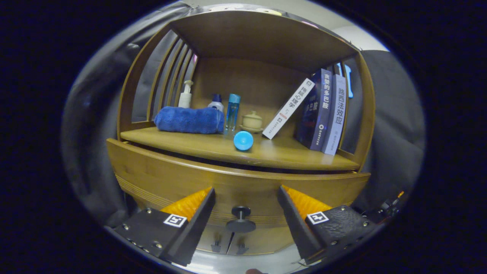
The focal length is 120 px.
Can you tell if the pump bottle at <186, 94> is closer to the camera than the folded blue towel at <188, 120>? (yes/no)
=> no
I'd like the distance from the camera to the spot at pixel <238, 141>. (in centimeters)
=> 20.2 centimeters
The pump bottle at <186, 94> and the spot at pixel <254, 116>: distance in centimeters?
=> 25.7 centimeters
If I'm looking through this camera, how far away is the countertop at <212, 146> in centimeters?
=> 20.4 centimeters
